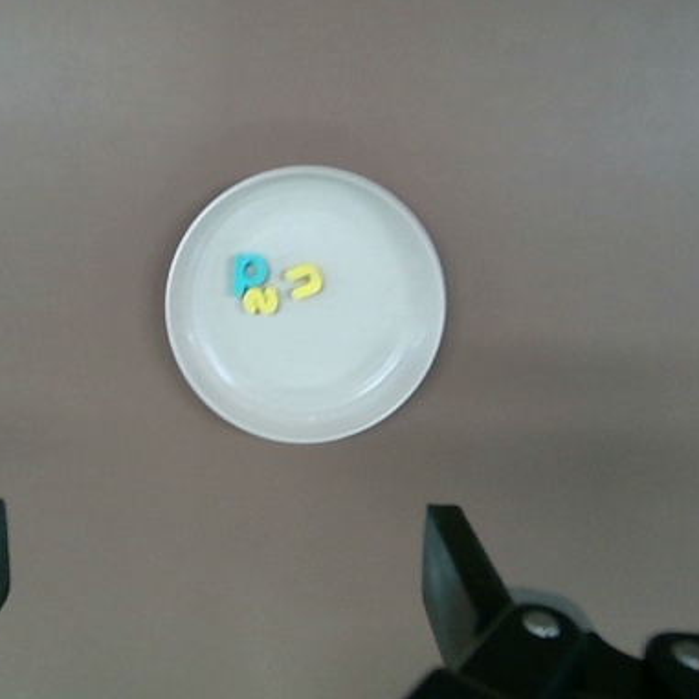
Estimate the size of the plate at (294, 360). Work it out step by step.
Physical size: about 19.8 cm
Edge pixels: (166, 305), (444, 305)
Size in pixels = 444 - 166 = 278 px
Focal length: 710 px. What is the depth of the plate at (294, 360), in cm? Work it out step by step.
Depth = focal length * physical size / size in pixels = 710 * 19.8 / 278 = 50.6 cm
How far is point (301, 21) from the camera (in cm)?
50.4
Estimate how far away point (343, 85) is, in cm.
50.9
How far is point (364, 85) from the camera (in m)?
0.508
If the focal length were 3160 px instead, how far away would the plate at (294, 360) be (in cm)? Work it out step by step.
Depth = focal length * physical size / size in pixels = 3160 * 19.8 / 278 = 225.1 cm
